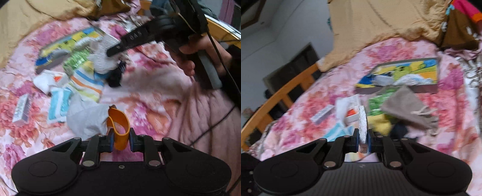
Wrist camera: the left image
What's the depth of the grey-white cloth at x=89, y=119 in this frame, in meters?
0.157 meters

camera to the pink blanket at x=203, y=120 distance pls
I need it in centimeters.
16.6 centimeters

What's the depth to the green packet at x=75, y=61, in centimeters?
35.3 centimeters

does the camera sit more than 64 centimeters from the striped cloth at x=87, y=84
no

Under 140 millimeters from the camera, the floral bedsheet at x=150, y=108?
no

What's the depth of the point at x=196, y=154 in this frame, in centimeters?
6.1 centimeters

